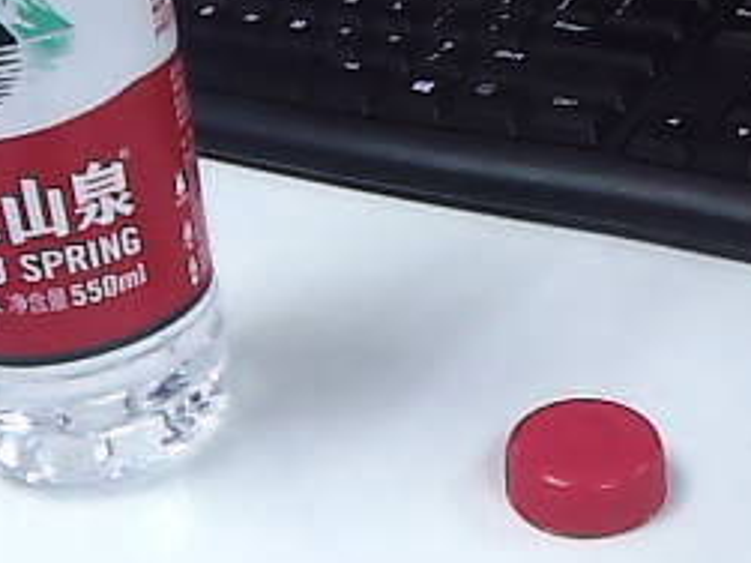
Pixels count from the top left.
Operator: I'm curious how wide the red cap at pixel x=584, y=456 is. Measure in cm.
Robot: Roughly 3.0 cm
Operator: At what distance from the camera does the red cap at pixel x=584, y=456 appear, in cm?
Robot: Roughly 26.8 cm
